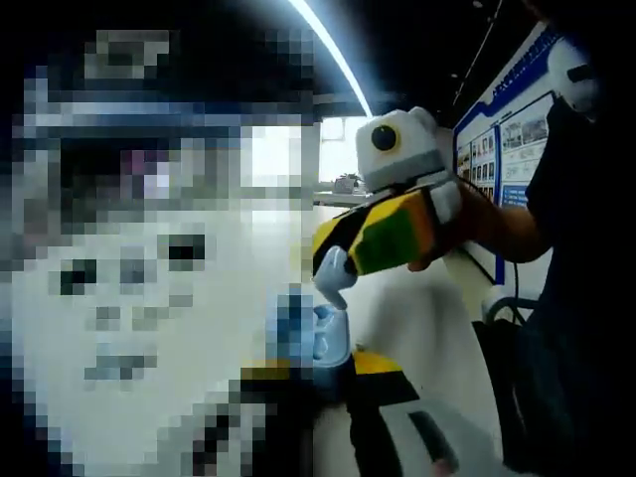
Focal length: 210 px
Relative to the camera, the spot at pixel column 197, row 397 sits at a depth of 78 millimetres.
Looking at the spot at pixel column 378, row 98 and the spot at pixel column 328, row 424, the camera sits closer to the spot at pixel column 328, row 424.
The depth at the spot at pixel column 347, row 368 is 81 millimetres.
The spot at pixel column 180, row 389 sits 78 millimetres from the camera.
The camera is separated from the spot at pixel column 427, row 374 by 102 millimetres.
Looking through the camera, the spot at pixel column 497, row 180 is about 1705 millimetres away.
